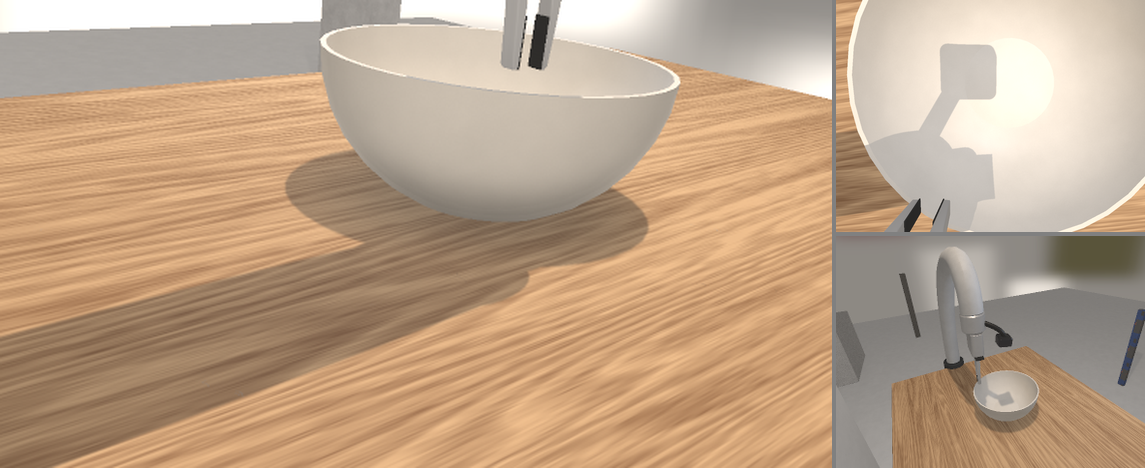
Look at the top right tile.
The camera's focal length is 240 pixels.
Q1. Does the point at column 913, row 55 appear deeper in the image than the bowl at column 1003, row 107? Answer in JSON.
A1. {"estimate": false}

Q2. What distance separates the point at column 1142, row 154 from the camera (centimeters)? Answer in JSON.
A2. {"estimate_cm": 15.3}

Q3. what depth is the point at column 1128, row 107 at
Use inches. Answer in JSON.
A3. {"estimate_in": 6.8}

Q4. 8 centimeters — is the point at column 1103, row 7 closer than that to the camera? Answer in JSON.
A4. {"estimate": false}

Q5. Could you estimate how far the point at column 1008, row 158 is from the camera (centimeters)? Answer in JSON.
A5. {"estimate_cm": 21.1}

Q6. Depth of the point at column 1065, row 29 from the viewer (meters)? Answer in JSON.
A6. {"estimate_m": 0.197}

